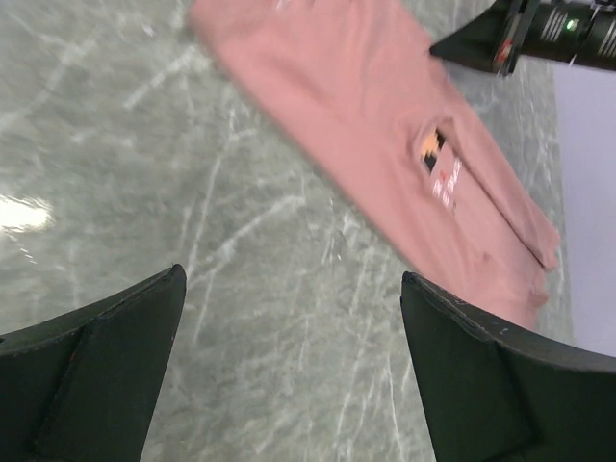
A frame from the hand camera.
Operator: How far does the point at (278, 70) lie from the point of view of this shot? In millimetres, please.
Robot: It's roughly 355 millimetres from the lens.
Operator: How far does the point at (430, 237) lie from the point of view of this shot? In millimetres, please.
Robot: It's roughly 473 millimetres from the lens.
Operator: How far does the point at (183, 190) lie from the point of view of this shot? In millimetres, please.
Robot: It's roughly 294 millimetres from the lens.
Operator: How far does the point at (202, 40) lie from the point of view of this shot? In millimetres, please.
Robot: It's roughly 313 millimetres from the lens.
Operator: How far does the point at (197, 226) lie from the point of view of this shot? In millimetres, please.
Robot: It's roughly 299 millimetres from the lens.
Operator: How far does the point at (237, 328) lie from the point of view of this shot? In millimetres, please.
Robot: It's roughly 312 millimetres from the lens.
